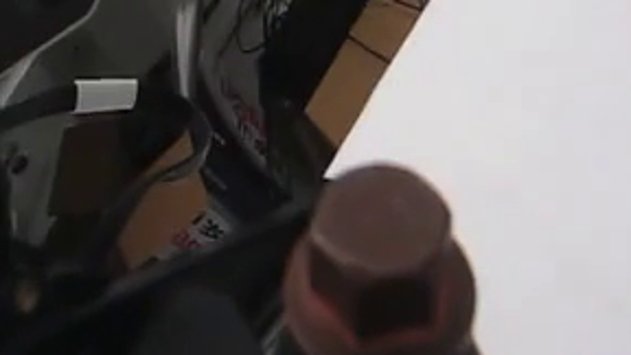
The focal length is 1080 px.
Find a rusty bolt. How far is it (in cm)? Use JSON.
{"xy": [377, 283], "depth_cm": 8.5}
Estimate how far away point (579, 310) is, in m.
0.48
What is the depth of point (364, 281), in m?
0.09
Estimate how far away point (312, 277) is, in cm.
8.8
